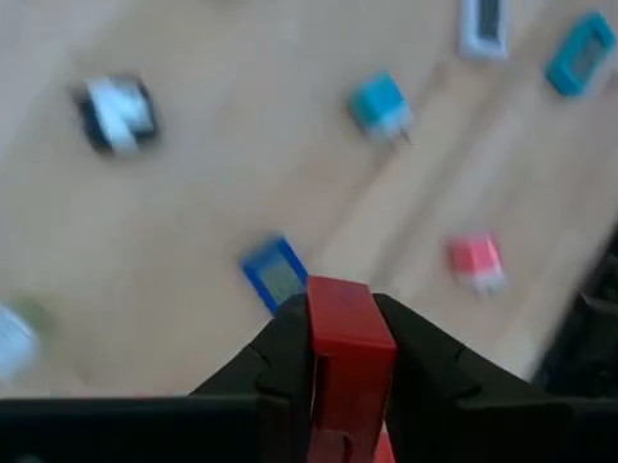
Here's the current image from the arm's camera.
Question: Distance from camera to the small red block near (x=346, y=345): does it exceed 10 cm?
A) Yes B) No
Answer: B

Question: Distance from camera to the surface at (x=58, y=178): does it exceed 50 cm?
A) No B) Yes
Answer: A

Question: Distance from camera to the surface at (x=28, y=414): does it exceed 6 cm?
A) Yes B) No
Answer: B

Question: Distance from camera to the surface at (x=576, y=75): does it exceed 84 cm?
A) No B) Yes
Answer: A

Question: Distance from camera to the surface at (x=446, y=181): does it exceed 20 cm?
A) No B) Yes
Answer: B

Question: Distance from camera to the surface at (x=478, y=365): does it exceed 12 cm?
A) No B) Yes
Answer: A

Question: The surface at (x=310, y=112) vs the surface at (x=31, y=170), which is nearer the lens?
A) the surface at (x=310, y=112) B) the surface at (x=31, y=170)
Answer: B

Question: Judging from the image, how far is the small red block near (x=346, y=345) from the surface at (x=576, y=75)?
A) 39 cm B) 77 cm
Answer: A

